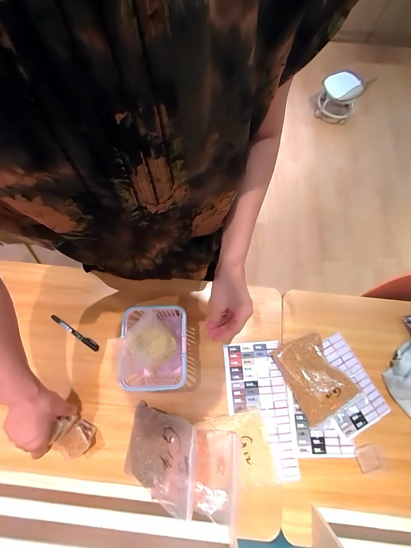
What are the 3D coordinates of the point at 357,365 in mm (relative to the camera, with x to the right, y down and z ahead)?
(346, 207, 511)

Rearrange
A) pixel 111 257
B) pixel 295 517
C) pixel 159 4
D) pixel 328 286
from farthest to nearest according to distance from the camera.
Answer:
pixel 328 286
pixel 295 517
pixel 111 257
pixel 159 4

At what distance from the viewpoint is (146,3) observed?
0.400 feet

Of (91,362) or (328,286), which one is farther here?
(328,286)

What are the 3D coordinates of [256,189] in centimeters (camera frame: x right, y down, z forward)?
(7.6, -12.7, 34.1)

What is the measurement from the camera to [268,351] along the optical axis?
20.53 inches

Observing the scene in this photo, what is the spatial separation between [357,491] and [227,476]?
10.96 inches

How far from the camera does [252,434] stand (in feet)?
1.516

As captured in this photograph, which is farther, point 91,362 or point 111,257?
point 91,362

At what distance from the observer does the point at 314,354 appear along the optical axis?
488 mm

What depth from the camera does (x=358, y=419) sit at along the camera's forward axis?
0.485 meters

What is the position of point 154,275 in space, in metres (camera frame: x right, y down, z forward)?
(-0.100, 0.004, 0.439)

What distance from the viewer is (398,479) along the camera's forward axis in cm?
46.1

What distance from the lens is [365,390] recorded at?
498 mm

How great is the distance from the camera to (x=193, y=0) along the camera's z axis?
12.1 cm

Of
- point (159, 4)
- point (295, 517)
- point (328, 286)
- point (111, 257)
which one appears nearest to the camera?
point (159, 4)

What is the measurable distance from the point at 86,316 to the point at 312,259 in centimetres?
130.2

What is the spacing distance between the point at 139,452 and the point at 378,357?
0.549 m

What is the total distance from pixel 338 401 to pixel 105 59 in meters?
0.609

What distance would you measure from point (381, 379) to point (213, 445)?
0.396 m

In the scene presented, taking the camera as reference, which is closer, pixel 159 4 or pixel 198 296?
pixel 159 4

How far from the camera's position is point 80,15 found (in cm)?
11.6

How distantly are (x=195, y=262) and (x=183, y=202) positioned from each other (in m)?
0.170
